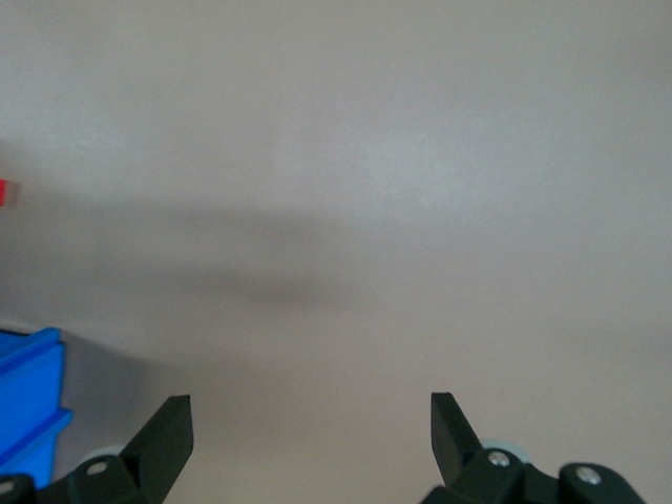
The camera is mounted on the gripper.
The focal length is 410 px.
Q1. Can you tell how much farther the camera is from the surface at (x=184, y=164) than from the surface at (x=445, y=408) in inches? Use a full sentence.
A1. Subtracting the depth of the surface at (x=445, y=408) from that of the surface at (x=184, y=164) gives 14.8 inches.

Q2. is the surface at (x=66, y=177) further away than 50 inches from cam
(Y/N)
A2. N

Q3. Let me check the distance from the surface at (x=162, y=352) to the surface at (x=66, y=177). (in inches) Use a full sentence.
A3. The straight-line distance between the surface at (x=162, y=352) and the surface at (x=66, y=177) is 10.2 inches.

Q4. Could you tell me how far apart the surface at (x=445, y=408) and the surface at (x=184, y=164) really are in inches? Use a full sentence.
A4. The segment joining the surface at (x=445, y=408) and the surface at (x=184, y=164) has a length of 18.5 inches.

